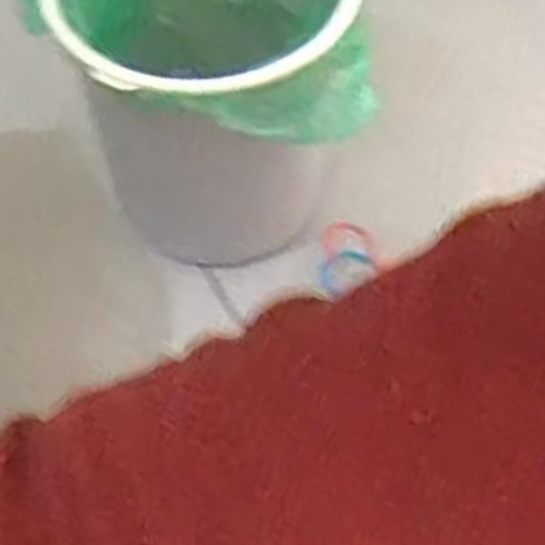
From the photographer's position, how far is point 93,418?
0.210 m

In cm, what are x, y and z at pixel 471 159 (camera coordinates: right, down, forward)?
(23.1, -13.1, 121.4)

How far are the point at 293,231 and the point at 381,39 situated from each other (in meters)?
0.290

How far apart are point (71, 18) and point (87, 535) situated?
64.3cm

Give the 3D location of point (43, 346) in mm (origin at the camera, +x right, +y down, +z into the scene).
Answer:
(-207, 67, 929)

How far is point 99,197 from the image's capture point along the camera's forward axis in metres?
0.942

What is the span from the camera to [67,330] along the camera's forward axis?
921 mm

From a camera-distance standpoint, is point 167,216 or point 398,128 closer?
point 167,216

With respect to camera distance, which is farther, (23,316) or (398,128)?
(398,128)

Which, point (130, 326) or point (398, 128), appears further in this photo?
point (398, 128)

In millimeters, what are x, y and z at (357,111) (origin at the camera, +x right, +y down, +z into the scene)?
(62, -117, 761)

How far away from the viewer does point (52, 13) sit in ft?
2.393

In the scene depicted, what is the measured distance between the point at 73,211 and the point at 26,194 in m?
0.044

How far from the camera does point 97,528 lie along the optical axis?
0.193m

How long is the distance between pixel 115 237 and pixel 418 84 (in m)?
0.418

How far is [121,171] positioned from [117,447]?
2.439 ft

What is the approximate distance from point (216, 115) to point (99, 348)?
29.8cm

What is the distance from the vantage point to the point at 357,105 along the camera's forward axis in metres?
0.761

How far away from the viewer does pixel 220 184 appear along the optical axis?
0.923 m

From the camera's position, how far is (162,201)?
931 mm

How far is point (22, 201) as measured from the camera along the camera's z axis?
0.929m
